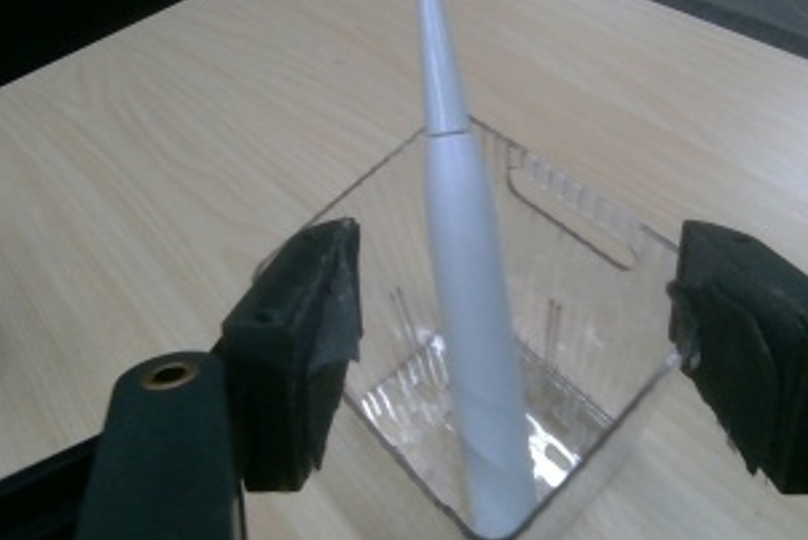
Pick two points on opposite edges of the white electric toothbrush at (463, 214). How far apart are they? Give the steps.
Actual size ~ 2.2 cm
Endpoints: (428, 220), (494, 210)
Size in pixels = sqrt((494 - 428)**2 + (220 - 210)**2) = 67 px
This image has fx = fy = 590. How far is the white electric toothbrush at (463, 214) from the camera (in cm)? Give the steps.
Distance from the camera = focal length * actual size / size in pixels = 590 * 2.2 / 67 = 19.4 cm
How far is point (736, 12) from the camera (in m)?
1.486
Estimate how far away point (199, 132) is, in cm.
38.9
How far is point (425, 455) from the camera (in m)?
0.243
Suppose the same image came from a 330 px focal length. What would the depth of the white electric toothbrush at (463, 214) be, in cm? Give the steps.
Distance from the camera = focal length * actual size / size in pixels = 330 * 2.2 / 67 = 10.8 cm
